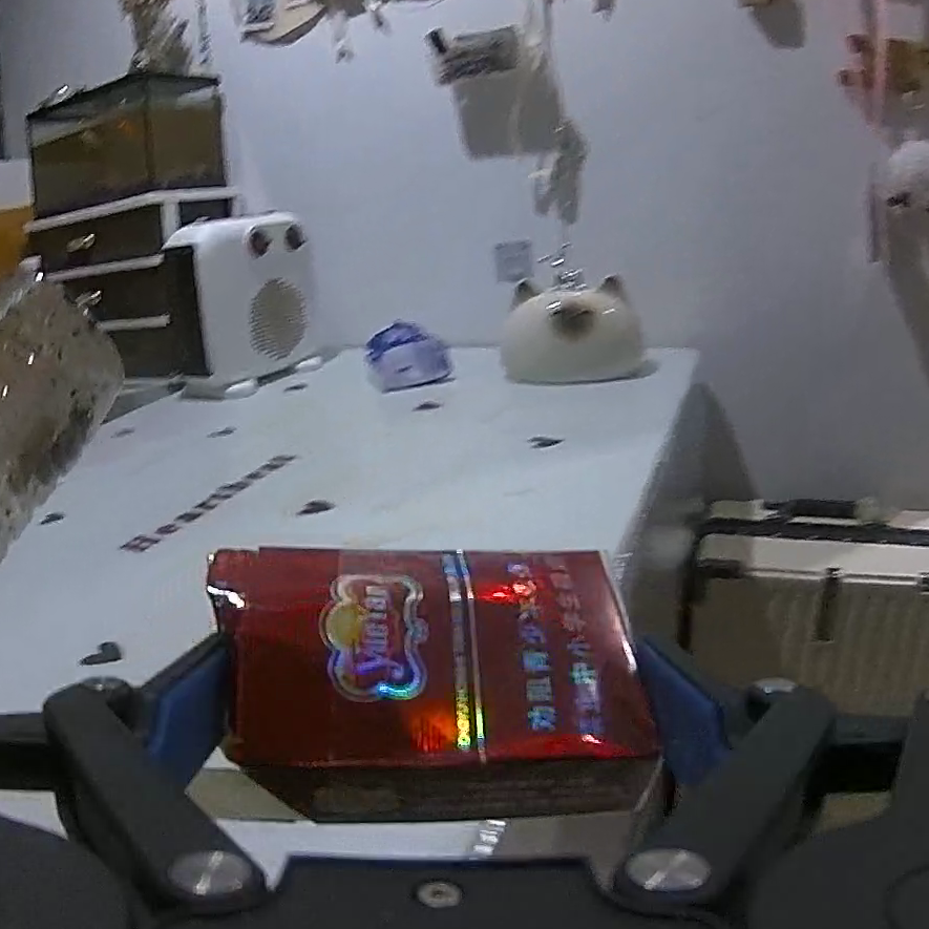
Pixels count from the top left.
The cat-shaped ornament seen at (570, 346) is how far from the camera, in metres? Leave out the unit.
0.899
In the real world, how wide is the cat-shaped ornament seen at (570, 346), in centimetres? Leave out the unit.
11.4
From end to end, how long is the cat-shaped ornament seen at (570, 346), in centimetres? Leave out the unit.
17.2
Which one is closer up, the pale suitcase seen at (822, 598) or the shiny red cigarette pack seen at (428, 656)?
shiny red cigarette pack
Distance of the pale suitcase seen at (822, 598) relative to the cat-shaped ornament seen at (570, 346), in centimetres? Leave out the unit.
42.8
